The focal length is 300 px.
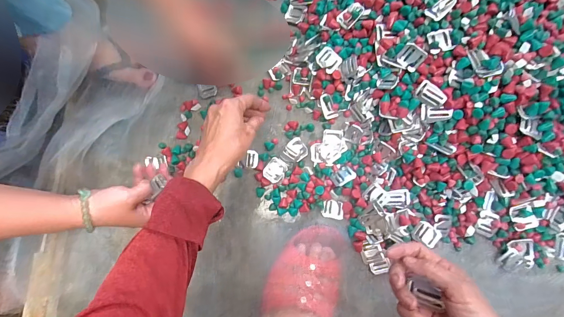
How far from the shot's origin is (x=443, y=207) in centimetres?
45.1

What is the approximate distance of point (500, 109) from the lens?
40.3cm

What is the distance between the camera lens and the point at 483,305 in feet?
0.906

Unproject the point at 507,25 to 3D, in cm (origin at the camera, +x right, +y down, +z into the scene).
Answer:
(29.0, -17.1, 38.9)

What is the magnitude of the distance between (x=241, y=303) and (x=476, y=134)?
409mm

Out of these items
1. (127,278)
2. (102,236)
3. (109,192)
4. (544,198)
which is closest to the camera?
(127,278)

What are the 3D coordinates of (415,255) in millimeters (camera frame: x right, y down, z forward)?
(143, 104, 324)

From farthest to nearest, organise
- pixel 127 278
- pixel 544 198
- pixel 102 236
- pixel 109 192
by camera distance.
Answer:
pixel 102 236 > pixel 544 198 > pixel 109 192 > pixel 127 278

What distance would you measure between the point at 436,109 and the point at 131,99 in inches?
18.01

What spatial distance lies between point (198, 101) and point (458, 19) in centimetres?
39.7

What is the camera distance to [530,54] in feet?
1.265

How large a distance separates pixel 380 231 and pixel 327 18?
1.103 feet

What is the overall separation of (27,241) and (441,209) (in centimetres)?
64.6

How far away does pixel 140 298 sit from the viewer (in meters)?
0.260

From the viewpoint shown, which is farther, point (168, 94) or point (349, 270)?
point (168, 94)

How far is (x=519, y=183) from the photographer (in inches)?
16.53

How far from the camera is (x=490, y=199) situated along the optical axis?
1.463ft

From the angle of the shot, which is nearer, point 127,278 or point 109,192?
point 127,278

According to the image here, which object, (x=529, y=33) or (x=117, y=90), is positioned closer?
(x=529, y=33)

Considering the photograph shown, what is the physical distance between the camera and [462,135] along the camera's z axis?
0.420 m

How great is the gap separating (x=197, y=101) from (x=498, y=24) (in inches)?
17.45

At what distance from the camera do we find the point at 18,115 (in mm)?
392

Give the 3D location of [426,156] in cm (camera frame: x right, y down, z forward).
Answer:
(21.3, -0.2, 44.8)
